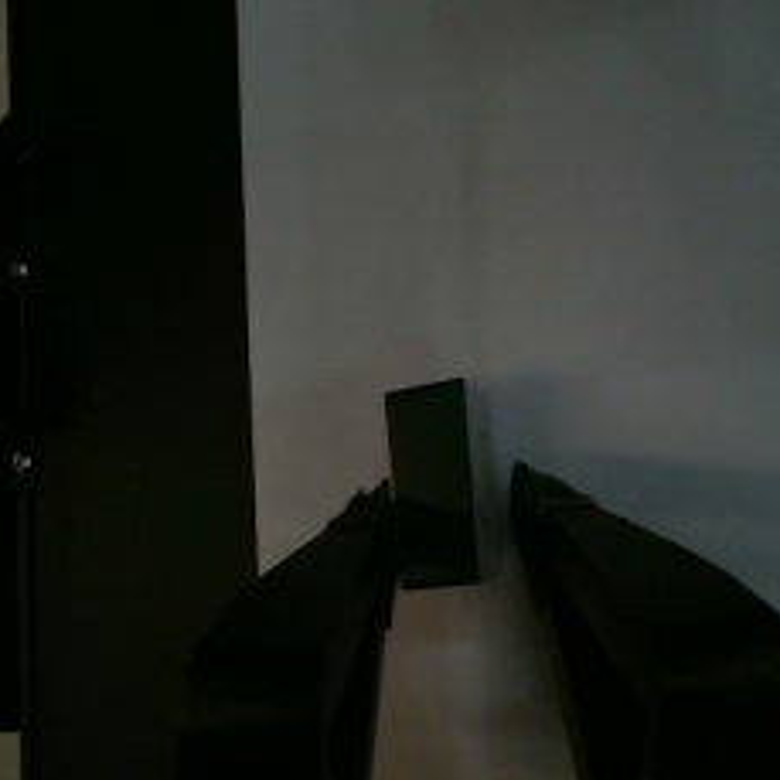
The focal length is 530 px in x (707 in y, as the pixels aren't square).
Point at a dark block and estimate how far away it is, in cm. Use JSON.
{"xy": [434, 488], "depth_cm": 12.2}
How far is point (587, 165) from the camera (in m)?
0.149
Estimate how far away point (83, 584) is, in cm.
19.4
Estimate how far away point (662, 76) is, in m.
0.144
